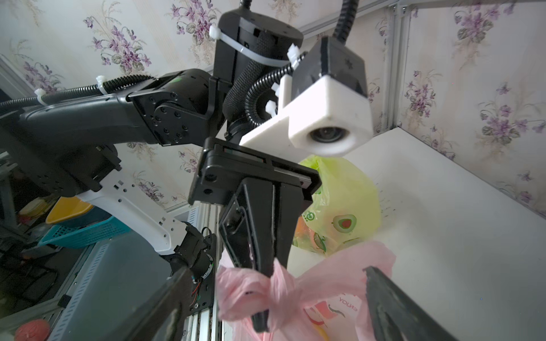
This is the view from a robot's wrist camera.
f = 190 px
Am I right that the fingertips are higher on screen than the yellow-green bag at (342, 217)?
no
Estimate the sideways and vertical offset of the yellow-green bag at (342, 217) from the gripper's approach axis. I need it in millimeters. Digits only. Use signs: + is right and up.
[132, -163]
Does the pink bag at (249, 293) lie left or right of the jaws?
left
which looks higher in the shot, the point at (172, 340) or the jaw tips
the jaw tips
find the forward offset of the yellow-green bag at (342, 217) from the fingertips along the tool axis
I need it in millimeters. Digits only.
242
